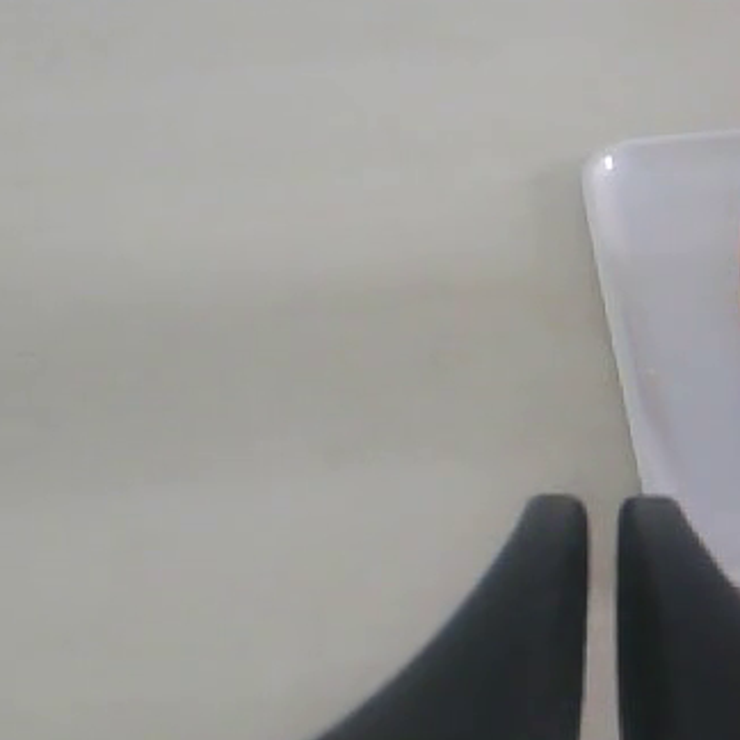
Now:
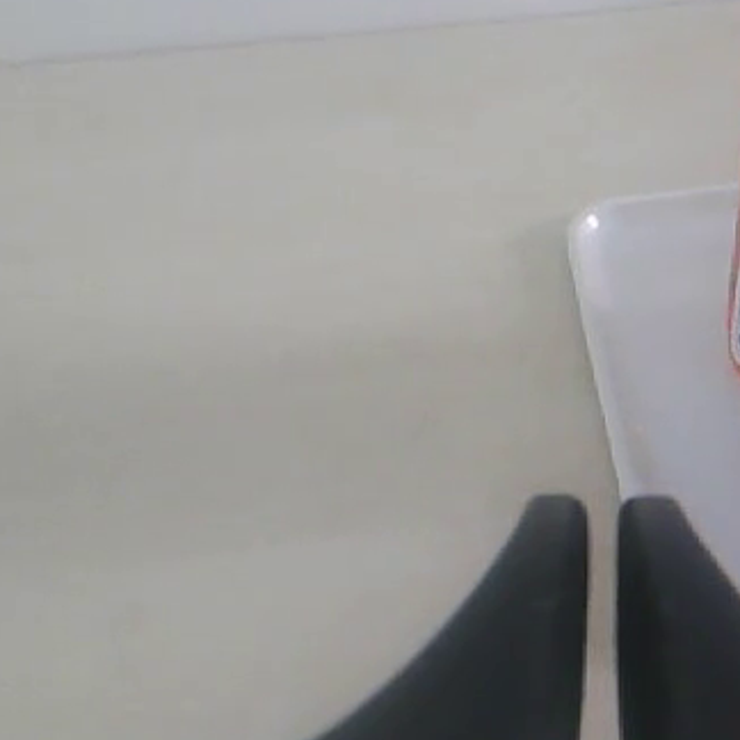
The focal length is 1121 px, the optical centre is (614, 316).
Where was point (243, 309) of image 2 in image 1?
[256, 246]
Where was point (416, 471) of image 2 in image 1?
[425, 410]
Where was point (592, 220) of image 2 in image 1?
[608, 161]
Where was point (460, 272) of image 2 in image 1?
[473, 214]
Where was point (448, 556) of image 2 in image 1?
[455, 493]
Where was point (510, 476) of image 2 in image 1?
[518, 416]
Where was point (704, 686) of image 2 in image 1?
on the gripper
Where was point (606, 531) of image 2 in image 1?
on the gripper
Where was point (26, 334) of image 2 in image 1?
[42, 267]
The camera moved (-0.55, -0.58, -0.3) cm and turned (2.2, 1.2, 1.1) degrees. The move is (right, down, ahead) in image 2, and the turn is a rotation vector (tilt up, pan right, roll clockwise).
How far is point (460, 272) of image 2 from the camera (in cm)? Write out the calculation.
Same point in image 1: (473, 214)
Lens distortion: small
Without the rotation = (473, 214) rotated by (-2.2, -1.2, -1.1) degrees = (448, 260)
Disparity in x = 448 - 460 = -12 px
Pixels from centre = 448 - 614 = -166 px
Depth = (focal length × move right - pixels from centre × move ahead) / disparity = (1121 × (-0.55) - (-166) × (-0.3)) / (-12) = (-616.55 - 49.8) / (-12) = -666.35 / (-12) = 55.5 cm
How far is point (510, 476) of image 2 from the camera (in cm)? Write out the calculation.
Same point in image 1: (518, 416)
Lens distortion: small
Without the rotation = (518, 416) rotated by (-2.2, -1.2, -1.1) degrees = (496, 462)
Disparity in x = 496 - 510 = -14 px
Pixels from centre = 496 - 614 = -118 px
Depth = (focal length × move right - pixels from centre × move ahead) / disparity = (1121 × (-0.55) - (-118) × (-0.3)) / (-14) = (-616.55 - 35.4) / (-14) = -651.95 / (-14) = 46.6 cm
